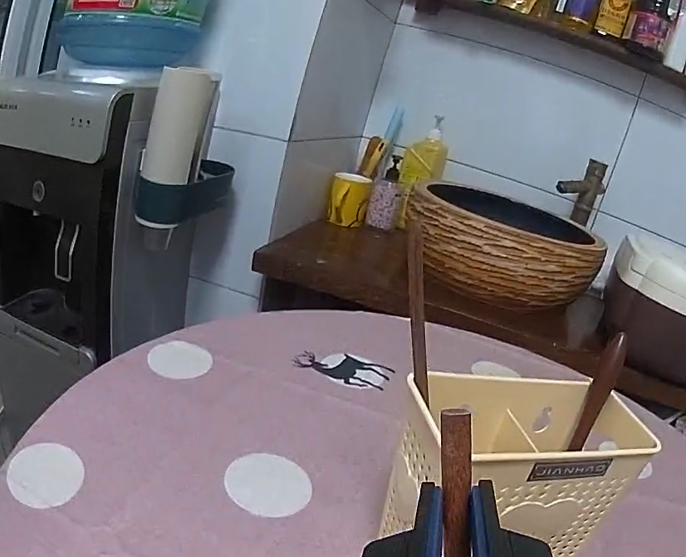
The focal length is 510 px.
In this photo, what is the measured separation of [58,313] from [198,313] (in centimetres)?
29.7

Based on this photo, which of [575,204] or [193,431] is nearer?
[193,431]

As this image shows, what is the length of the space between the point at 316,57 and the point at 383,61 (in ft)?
1.22

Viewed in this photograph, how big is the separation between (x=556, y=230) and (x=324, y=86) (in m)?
0.56

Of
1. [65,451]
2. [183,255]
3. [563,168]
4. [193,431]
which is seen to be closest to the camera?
[65,451]

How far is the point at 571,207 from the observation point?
3.618 ft

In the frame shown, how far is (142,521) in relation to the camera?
0.31 metres

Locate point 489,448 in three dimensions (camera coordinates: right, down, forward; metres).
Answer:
(0.088, 0.103, 0.289)

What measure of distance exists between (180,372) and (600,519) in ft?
1.32

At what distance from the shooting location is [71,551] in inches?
10.69

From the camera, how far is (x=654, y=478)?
44.3cm

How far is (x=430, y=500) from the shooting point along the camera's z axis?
0.345ft

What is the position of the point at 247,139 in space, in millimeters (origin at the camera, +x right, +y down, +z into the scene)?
(-177, -252, 887)

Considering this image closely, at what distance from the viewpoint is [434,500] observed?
0.348 feet

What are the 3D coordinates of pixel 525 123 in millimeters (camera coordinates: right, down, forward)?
(399, -371, 1087)

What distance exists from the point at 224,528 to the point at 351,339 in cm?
32.9

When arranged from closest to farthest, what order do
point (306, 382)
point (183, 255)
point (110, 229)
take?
point (306, 382) < point (110, 229) < point (183, 255)

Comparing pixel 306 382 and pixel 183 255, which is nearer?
pixel 306 382

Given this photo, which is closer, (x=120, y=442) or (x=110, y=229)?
(x=120, y=442)

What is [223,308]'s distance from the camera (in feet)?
3.29

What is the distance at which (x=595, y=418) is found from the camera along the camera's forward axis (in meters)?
0.28

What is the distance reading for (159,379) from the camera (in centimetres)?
47.3

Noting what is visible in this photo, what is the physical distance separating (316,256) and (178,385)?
0.45 m
